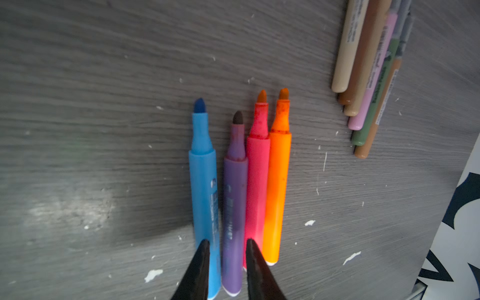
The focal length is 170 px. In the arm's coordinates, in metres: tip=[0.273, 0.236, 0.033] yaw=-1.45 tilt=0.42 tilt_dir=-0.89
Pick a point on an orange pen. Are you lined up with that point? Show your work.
Orange pen: at (280, 135)
Where the gripper would land: (226, 233)
Error right in the image ≈ 0.033 m
Error up in the image ≈ 0.056 m
Image right, in the arm's axes = (cos(yaw), sin(yaw)) = (cos(-1.45), sin(-1.45)) = (0.121, -0.993)
Image up, in the arm's axes = (-sin(yaw), cos(yaw)) = (0.993, 0.121)
Move = error right × image right + error up × image up = 0.033 × (0.121, -0.993) + 0.056 × (0.993, 0.121) = (0.060, -0.026) m
Goal = tip + move = (0.273, 0.236) + (0.060, -0.026) = (0.333, 0.210) m
Length of the move = √(0.060² + (-0.026)²) = 0.065 m
Lined up (within 0.02 m)? 0.065 ≥ 0.02, so no
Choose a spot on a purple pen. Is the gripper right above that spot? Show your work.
Purple pen: at (235, 159)
Where the gripper would land: (226, 233)
Error right in the image ≈ 0.004 m
Error up in the image ≈ 0.045 m
Image right, in the arm's axes = (cos(yaw), sin(yaw)) = (cos(-1.45), sin(-1.45)) = (0.121, -0.993)
Image up, in the arm's axes = (-sin(yaw), cos(yaw)) = (0.993, 0.121)
Move = error right × image right + error up × image up = 0.004 × (0.121, -0.993) + 0.045 × (0.993, 0.121) = (0.045, 0.001) m
Goal = tip + move = (0.273, 0.236) + (0.045, 0.001) = (0.318, 0.237) m
Length of the move = √(0.045² + 0.001²) = 0.045 m
Lined up (within 0.02 m)? 0.045 ≥ 0.02, so no
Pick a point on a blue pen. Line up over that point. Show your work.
Blue pen: at (202, 155)
Where the gripper would land: (226, 233)
Error right in the image ≈ -0.014 m
Error up in the image ≈ 0.050 m
Image right, in the arm's axes = (cos(yaw), sin(yaw)) = (cos(-1.45), sin(-1.45)) = (0.121, -0.993)
Image up, in the arm's axes = (-sin(yaw), cos(yaw)) = (0.993, 0.121)
Move = error right × image right + error up × image up = -0.014 × (0.121, -0.993) + 0.050 × (0.993, 0.121) = (0.048, 0.020) m
Goal = tip + move = (0.273, 0.236) + (0.048, 0.020) = (0.321, 0.256) m
Length of the move = √(0.048² + 0.020²) = 0.052 m
Lined up before moving (within 0.02 m)? 0.052 ≥ 0.02, so no
